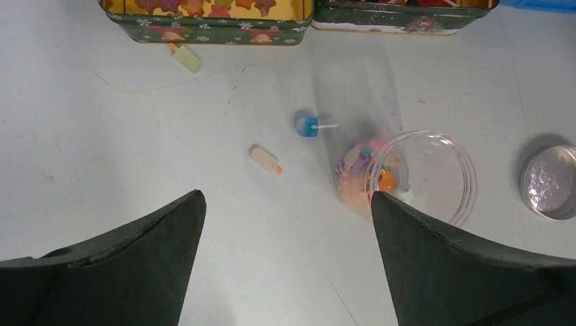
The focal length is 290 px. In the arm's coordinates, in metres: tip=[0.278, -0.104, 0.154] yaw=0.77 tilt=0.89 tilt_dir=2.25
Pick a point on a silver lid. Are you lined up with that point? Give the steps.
Silver lid: at (549, 176)
Spot straight below the gripper: (269, 181)
Error right in the image ≈ 0.324 m
Error up in the image ≈ 0.004 m
Image right, in the arm's axes = (cos(yaw), sin(yaw)) = (cos(0.77), sin(0.77)) = (0.718, 0.696)
Image up, in the arm's axes = (-sin(yaw), cos(yaw)) = (-0.696, 0.718)
Move = error right × image right + error up × image up = 0.324 × (0.718, 0.696) + 0.004 × (-0.696, 0.718) = (0.230, 0.228) m
Target = tip + move = (0.278, -0.104) + (0.230, 0.228) = (0.508, 0.124) m
Length of the move = √(0.230² + 0.228²) = 0.324 m
Lined up (within 0.02 m)? 0.324 ≥ 0.02, so no
